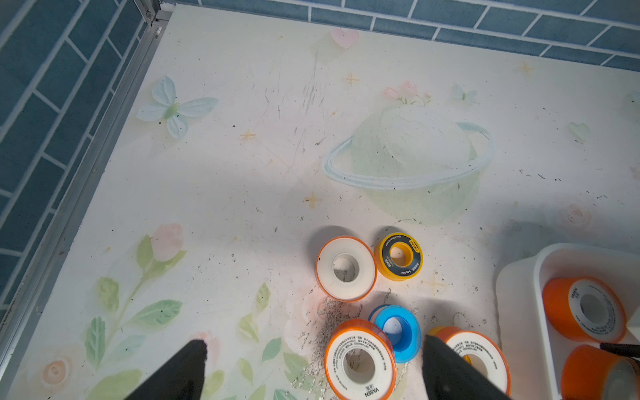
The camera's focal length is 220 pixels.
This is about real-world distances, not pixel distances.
> Between the spot at 421,333 and the spot at 287,346, how far is it?
160 millimeters
> Please tell me the depth of the spot at 387,358 as seen from the camera.
224 millimeters
> Of the two, the spot at 421,333 and the spot at 402,16, which is closest to the camera?
The spot at 421,333
